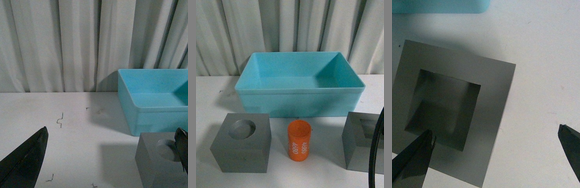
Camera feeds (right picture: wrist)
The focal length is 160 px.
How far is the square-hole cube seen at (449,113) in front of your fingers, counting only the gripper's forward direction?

3.1 cm

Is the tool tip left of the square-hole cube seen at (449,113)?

No

